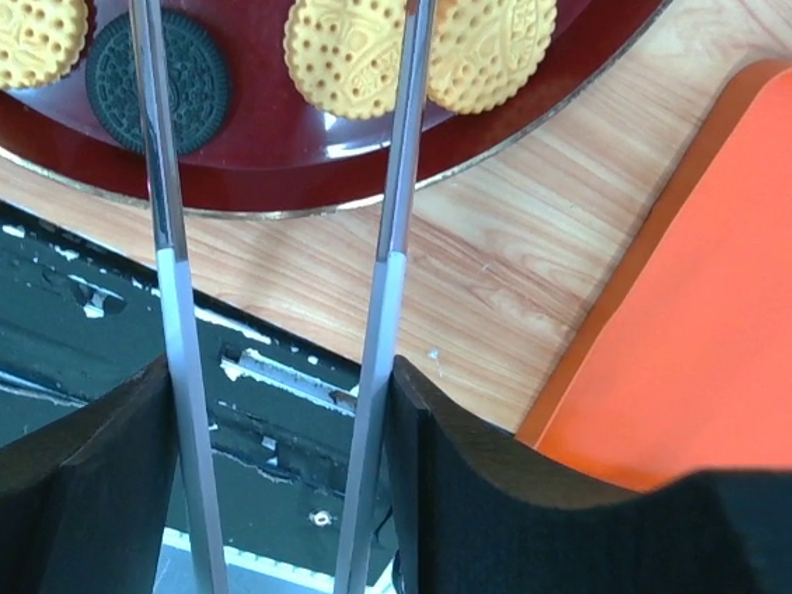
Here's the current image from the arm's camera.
Seen from the reverse side of a transparent slide of this photo, which side of the golden cookie seen at (4, 11) is the black cookie seen at (199, 74) on: right or left?
(A) left (B) right
(A)
Rotate the picture 90 degrees anticlockwise: which edge, top or bottom, is the black cookie seen at (199, 74) now closer to?
(A) top (B) bottom
(B)
